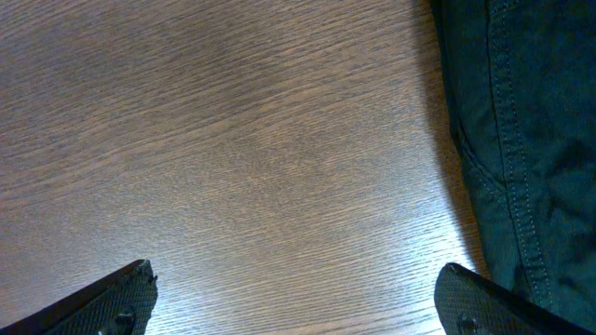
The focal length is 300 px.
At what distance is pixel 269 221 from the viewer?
20.1 cm

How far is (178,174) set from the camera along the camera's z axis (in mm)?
201

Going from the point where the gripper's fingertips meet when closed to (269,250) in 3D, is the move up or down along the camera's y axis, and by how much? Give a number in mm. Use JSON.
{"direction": "down", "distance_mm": 22}

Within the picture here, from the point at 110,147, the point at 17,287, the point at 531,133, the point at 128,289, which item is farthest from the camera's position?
the point at 17,287

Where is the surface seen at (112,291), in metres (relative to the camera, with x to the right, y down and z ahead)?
(-0.045, 0.031, 0.073)

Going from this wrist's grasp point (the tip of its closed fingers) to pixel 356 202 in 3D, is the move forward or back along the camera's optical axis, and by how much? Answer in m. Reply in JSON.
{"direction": "forward", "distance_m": 0.099}

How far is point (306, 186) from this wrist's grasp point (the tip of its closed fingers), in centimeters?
10.3

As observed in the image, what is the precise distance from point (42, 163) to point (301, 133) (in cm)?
18.1

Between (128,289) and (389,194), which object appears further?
(389,194)

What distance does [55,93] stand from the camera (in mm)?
198

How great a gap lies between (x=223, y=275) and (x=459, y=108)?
18.3cm

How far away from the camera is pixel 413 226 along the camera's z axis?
193 mm

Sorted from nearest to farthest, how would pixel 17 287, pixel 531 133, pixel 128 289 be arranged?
pixel 128 289
pixel 531 133
pixel 17 287

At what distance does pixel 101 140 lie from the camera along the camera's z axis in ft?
0.658

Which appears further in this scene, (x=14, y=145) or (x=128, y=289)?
(x=14, y=145)

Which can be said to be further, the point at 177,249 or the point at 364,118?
the point at 177,249

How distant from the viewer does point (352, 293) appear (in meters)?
0.205

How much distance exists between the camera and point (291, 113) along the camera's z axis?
0.615ft

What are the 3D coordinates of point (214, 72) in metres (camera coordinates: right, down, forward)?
(-0.050, -0.058, 0.187)

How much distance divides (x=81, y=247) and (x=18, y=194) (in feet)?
0.189

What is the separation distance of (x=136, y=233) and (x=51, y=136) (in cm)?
8.7

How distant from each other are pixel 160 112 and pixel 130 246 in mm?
98

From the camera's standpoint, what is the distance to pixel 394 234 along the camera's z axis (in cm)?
19.5

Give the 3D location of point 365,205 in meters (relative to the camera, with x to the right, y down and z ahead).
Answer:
(0.045, 0.025, 0.194)

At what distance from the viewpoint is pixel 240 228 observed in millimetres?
204

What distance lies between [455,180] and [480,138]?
3.2cm

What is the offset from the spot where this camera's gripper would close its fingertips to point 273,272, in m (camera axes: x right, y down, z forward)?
(-0.015, 0.038, 0.113)
